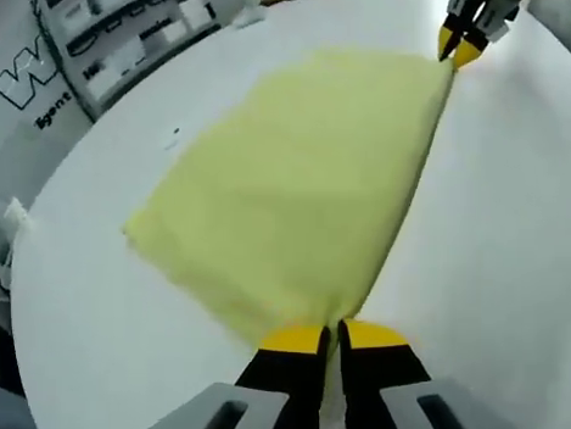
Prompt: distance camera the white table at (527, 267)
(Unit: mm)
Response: 96 mm

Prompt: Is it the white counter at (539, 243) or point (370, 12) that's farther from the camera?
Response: point (370, 12)

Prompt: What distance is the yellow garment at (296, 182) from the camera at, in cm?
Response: 18.0 cm

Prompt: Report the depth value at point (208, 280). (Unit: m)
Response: 0.156 m

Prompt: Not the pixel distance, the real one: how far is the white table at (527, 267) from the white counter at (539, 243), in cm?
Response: 2.2 cm

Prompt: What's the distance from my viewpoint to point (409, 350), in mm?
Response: 75 mm

